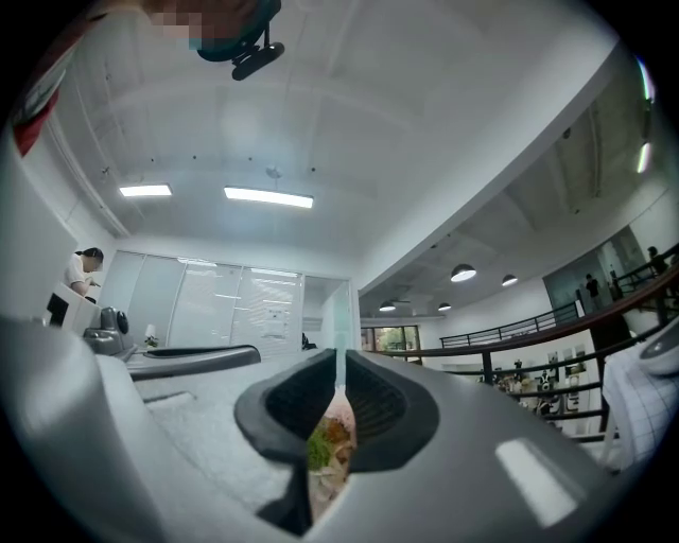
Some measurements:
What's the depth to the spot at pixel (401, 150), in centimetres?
Roughly 211.9 centimetres.
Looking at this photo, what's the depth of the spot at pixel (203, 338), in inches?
Approximately 77.5 inches.
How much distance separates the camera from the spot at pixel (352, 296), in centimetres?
308.8 centimetres from the camera.
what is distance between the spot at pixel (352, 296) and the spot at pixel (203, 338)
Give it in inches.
My estimate is 107.8 inches.
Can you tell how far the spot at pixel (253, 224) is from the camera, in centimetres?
About 302.4 centimetres.
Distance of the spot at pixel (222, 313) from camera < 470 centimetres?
Yep
